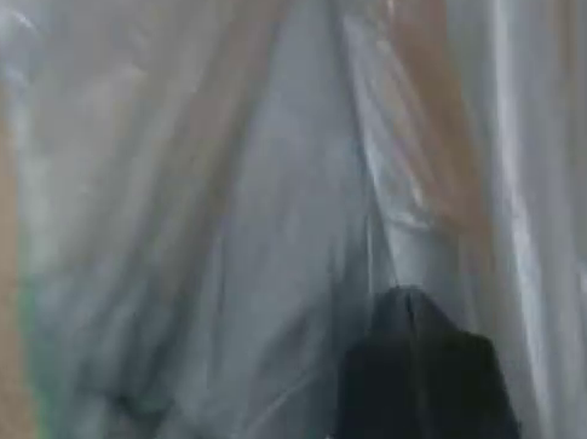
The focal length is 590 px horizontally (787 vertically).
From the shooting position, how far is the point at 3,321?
402 millimetres

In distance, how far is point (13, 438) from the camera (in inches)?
15.21

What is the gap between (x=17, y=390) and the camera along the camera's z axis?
1.283ft

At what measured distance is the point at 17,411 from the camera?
0.388 m
